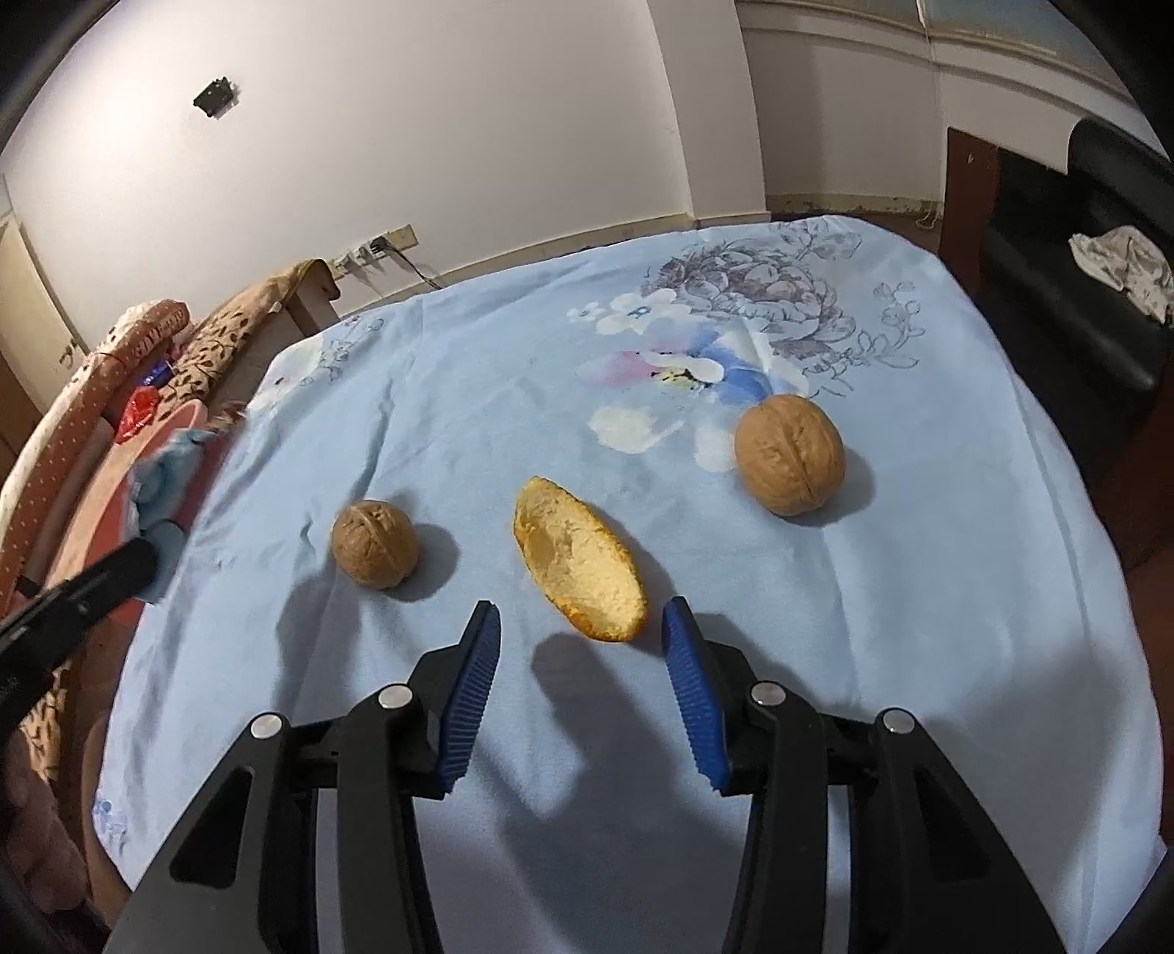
<question>Is the width of the orange peel shorter than 1.2 centimetres? Return a boolean.</question>
<answer>false</answer>
<question>When the orange peel is moved to the small walnut at column 374, row 543, does it go right or left in the photo?</question>
<answer>left</answer>
<question>Left or right: in which direction does the larger walnut at column 791, row 453 need to move to be horizontally centred, with the camera kept still?</question>
<answer>left</answer>
